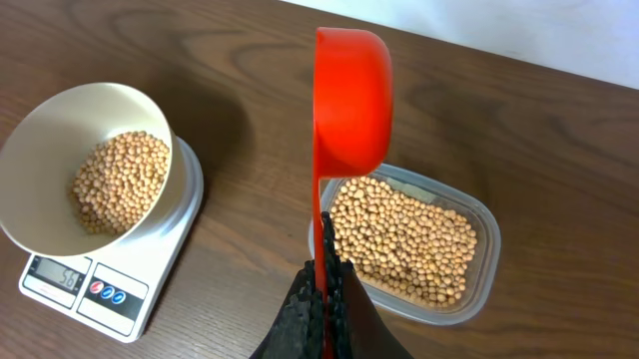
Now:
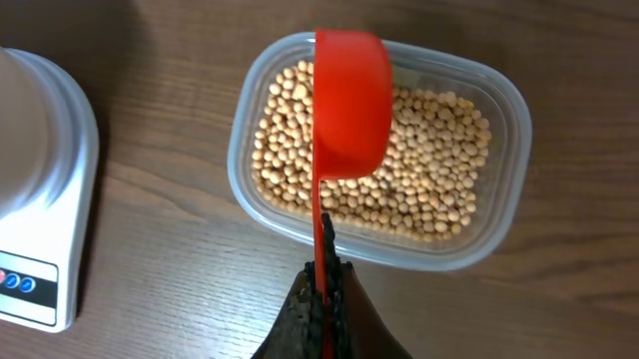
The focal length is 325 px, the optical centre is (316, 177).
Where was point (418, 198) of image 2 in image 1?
[427, 277]
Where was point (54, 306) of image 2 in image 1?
[134, 319]
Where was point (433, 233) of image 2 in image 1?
[436, 302]
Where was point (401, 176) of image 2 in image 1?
[416, 260]
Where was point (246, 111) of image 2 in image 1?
[326, 200]
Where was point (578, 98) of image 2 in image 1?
[535, 228]
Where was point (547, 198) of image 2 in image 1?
[514, 295]
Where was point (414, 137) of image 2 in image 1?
[427, 235]
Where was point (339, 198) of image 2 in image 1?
[374, 268]
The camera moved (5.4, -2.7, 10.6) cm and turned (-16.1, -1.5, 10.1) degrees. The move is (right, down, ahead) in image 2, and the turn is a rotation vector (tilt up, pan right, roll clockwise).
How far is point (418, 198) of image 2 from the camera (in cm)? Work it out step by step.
Match in image 1: (427, 277)
Lens distortion: small
Corrected for the turn = (427, 277) rotated by (16.1, 1.5, -10.1) degrees = (440, 163)
Shift in y = 163 - 198 = -35 px
Pixels from centre = 163 - 177 = -14 px
Depth = (focal length * move down - pixels from centre * move ahead) / shift = (325 * (-2.7) - (-14) * 10.6) / (-35) = (-877.5 - (-148.4)) / (-35) = -729.1 / (-35) = 20.8 cm
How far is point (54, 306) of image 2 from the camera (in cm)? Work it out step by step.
Match in image 1: (134, 319)
Lens distortion: small
Corrected for the turn = (134, 319) rotated by (16.1, 1.5, -10.1) degrees = (177, 244)
Shift in x = 177 - 54 = 123 px
Pixels from centre = 177 - 316 = -139 px
Depth = (focal length * move right - pixels from centre * move ahead) / shift = (325 * 5.4 - (-139) * 10.6) / 123 = (1755 - (-1473.4)) / 123 = 3228.4 / 123 = 26.2 cm
